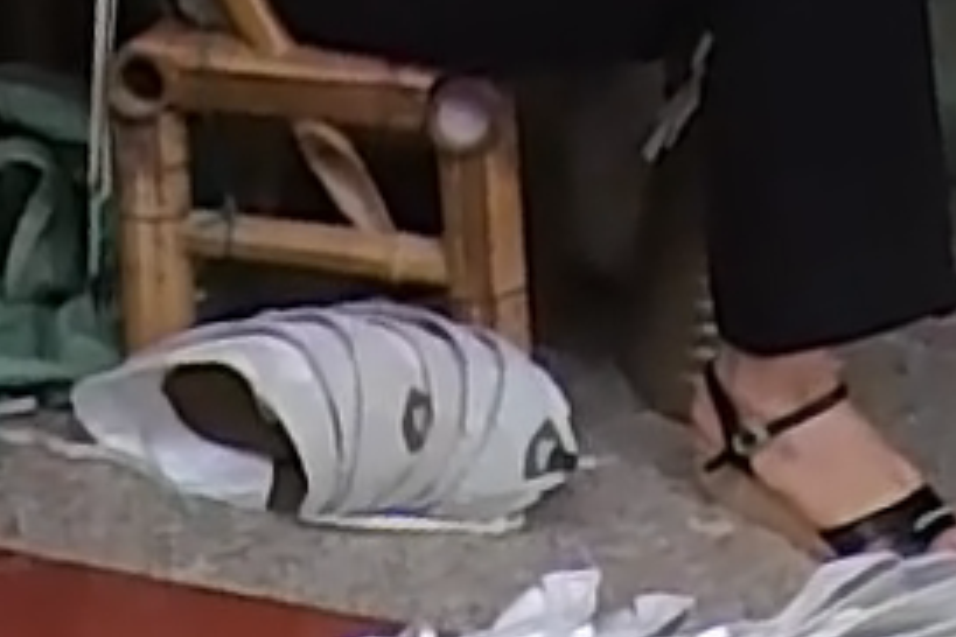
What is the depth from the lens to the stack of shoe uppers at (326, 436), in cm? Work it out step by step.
Edge pixels: (72, 407), (574, 420)
Actual size across the line of sight ≈ 34.6 cm
Apparent size = √((574 - 72)² + (420 - 407)²) = 502 px
Focal length ≈ 1990 px
Depth = focal length × actual size / apparent size = 1990 × 34.6 / 502 = 137.2 cm
